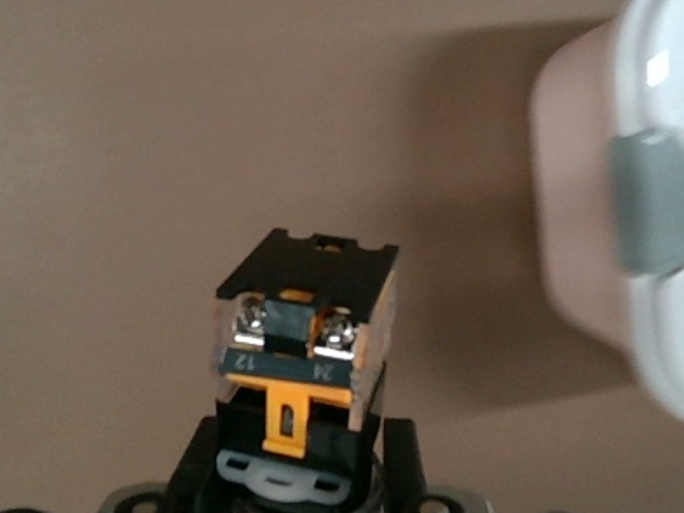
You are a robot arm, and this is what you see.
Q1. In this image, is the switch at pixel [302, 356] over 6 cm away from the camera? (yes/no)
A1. Yes.

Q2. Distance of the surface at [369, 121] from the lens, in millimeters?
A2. 425 mm.

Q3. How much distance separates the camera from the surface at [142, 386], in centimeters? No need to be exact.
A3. 42 cm.

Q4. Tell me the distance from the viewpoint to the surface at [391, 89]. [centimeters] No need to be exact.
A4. 43 cm.

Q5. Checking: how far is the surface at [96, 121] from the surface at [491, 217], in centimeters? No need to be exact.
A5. 25 cm.

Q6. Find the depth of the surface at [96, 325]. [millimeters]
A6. 406 mm.

